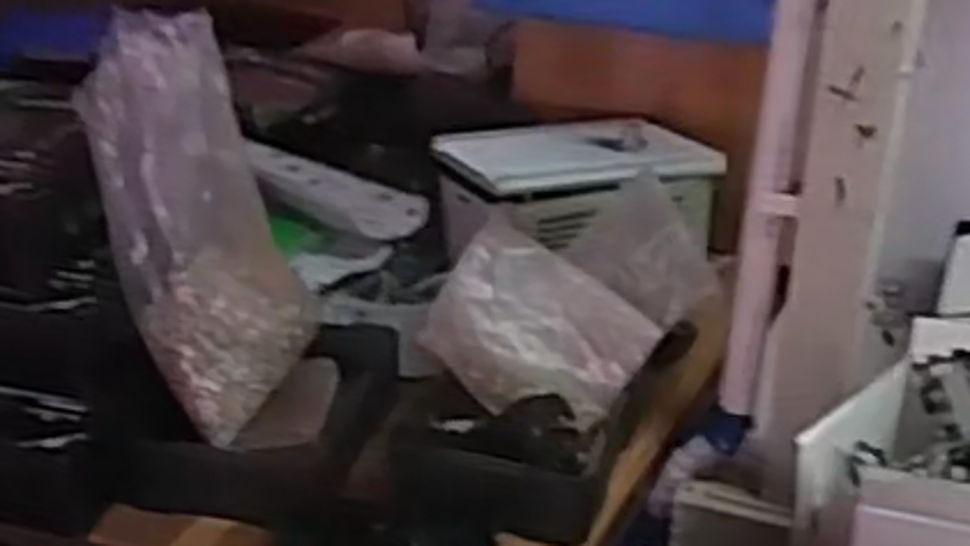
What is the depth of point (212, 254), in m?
0.738
